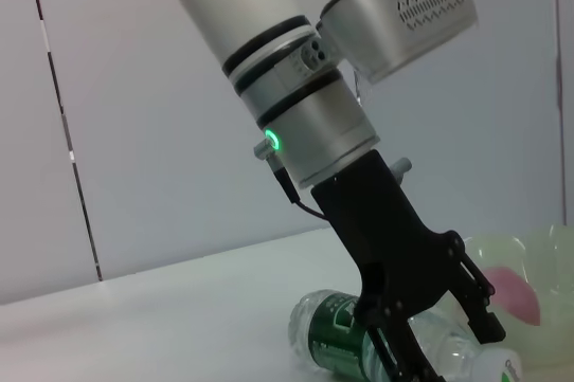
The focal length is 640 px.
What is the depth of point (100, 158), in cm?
81.5
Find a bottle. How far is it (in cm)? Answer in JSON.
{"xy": [328, 340], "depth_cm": 46.1}
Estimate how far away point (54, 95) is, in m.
0.779
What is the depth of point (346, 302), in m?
0.475
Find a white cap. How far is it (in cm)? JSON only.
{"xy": [498, 366], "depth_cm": 39.5}
